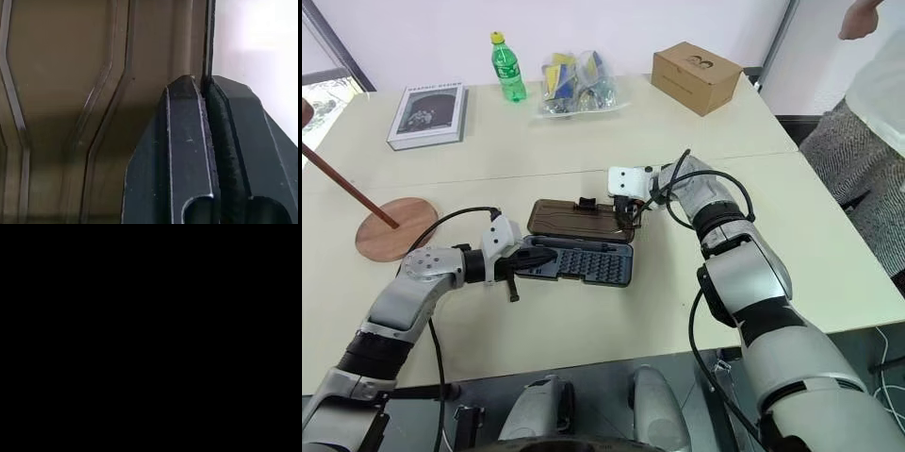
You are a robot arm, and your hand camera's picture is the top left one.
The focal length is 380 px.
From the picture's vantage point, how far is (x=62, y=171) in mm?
99

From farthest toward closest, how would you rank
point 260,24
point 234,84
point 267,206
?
point 260,24 > point 234,84 > point 267,206

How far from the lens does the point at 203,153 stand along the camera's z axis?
6.8cm

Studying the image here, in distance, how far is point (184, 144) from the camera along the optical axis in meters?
0.069

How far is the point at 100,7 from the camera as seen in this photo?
10.2 centimetres

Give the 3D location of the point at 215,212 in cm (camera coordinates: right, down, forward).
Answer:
(1.1, 1.6, 6.3)

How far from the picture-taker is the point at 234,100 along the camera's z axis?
0.078 meters

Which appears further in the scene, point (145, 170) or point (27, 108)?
point (27, 108)

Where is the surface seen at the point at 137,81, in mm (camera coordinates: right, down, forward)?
(-3, -8, 103)

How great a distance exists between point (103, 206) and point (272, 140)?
0.050 meters

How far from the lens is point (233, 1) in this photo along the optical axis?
0.124 meters

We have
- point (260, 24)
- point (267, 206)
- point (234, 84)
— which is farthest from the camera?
point (260, 24)

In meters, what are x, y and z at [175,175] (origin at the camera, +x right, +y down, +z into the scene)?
(0.005, 0.010, 0.064)

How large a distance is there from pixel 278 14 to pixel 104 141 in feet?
0.251

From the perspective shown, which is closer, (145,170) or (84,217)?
(145,170)

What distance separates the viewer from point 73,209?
0.325 feet

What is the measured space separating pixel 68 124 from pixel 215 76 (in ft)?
0.130

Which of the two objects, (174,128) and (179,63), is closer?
(174,128)

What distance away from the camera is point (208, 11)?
0.343 ft

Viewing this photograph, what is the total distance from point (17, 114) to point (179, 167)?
0.051m

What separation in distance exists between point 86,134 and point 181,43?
0.036 m

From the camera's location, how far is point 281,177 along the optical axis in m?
0.064

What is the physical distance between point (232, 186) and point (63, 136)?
0.162 feet
